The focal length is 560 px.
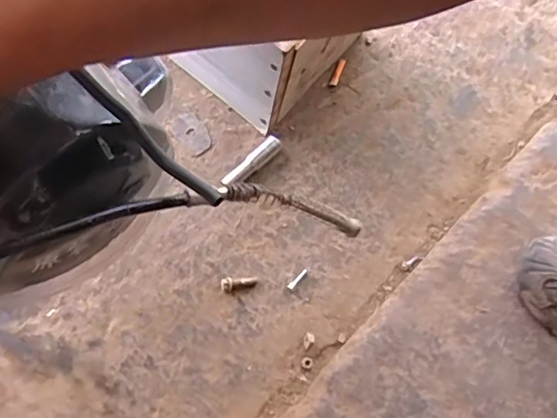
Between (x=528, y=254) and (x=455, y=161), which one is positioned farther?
(x=455, y=161)

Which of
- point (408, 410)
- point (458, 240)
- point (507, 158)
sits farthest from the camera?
point (507, 158)

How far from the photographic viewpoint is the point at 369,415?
534 mm

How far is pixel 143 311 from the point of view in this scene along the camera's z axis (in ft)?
1.87

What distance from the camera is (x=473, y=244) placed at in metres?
0.61

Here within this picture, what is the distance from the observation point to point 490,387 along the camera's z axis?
0.56 metres

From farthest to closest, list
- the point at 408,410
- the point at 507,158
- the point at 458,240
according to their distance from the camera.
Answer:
the point at 507,158, the point at 458,240, the point at 408,410

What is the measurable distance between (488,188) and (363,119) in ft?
0.54

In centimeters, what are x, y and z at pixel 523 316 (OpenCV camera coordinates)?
(25.0, 11.0, 58.3)

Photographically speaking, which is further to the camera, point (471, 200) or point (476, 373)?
point (471, 200)

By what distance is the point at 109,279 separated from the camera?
577 millimetres

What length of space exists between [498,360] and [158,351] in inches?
13.30

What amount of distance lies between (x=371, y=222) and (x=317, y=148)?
0.11 meters

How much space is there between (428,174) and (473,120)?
99mm

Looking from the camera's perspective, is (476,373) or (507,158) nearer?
(476,373)

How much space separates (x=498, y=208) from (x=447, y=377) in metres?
0.20

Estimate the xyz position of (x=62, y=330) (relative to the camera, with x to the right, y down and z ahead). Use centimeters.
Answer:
(-21.7, 12.1, 55.6)

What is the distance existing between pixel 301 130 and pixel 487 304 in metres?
0.28

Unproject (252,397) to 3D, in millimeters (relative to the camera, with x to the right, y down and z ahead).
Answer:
(-26, 185, 554)

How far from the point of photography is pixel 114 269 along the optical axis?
58.1 centimetres

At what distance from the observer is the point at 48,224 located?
0.957ft

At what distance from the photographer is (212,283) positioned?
0.58m

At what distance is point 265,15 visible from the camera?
22.1cm
